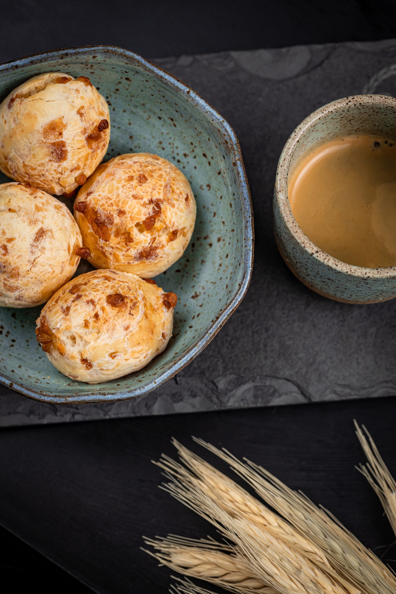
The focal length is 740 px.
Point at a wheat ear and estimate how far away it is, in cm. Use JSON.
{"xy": [229, 498], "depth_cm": 36.4}
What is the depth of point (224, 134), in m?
0.328
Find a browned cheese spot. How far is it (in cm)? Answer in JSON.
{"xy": [47, 337], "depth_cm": 31.3}
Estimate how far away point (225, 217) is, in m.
0.350
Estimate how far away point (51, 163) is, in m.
0.317
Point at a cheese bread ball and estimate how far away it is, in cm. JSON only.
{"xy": [105, 325], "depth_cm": 30.7}
